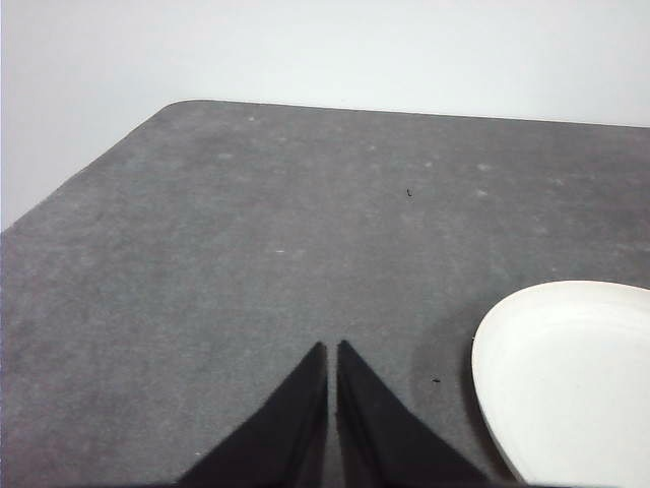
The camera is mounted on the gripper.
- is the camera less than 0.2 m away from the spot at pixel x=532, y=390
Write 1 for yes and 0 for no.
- 0
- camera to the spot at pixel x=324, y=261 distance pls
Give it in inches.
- 14.6 in
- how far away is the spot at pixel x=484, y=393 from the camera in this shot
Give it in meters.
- 0.245 m
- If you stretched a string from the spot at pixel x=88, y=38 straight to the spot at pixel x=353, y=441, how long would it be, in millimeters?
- 755 mm
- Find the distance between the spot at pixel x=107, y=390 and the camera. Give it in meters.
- 0.256 m
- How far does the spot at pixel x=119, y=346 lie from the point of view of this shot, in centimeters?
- 28.5 cm
